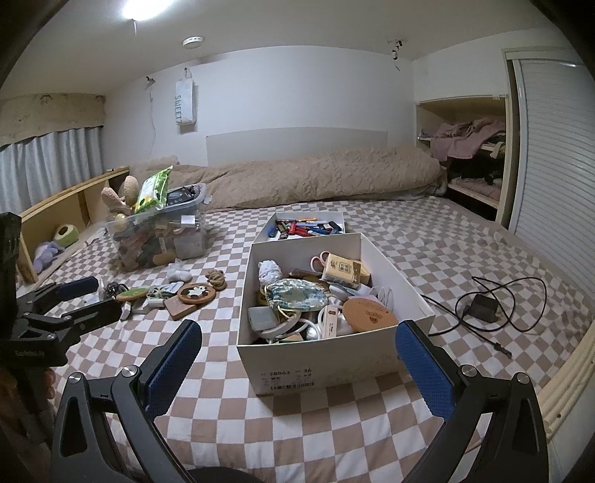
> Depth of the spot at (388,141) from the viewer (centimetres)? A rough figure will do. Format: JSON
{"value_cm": 132}
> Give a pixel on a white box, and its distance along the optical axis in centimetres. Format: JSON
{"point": [293, 373], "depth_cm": 27}
